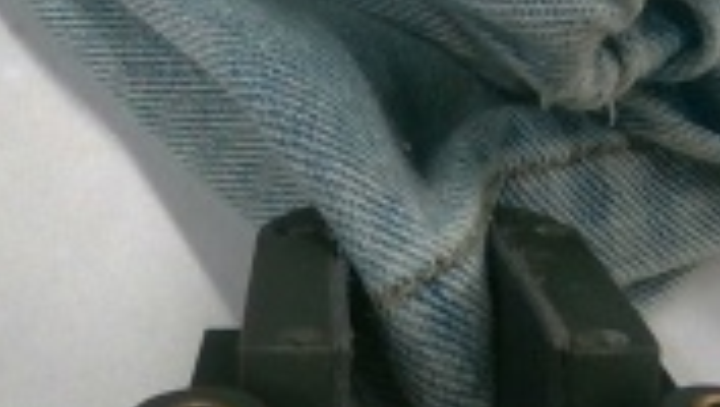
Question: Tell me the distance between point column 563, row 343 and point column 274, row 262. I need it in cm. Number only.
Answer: 2.8

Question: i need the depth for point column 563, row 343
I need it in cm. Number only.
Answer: 6.5

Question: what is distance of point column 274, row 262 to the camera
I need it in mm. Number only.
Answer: 81

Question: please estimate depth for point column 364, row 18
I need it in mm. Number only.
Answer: 93

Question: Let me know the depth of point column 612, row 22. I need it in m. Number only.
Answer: 0.076

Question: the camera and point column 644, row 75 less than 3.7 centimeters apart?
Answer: No.

